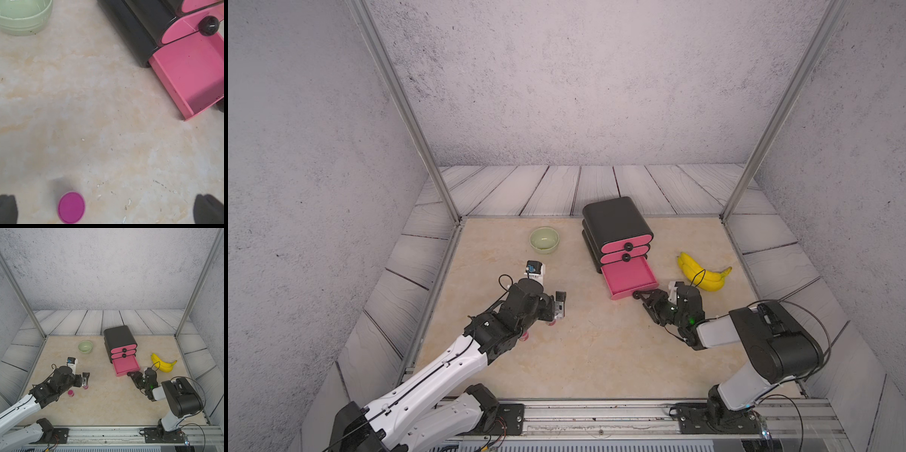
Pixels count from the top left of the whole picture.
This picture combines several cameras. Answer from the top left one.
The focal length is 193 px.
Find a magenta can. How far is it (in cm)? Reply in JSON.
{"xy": [71, 208], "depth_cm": 21.8}
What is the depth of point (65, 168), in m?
0.26
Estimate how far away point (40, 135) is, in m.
0.27
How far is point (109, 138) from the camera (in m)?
0.29
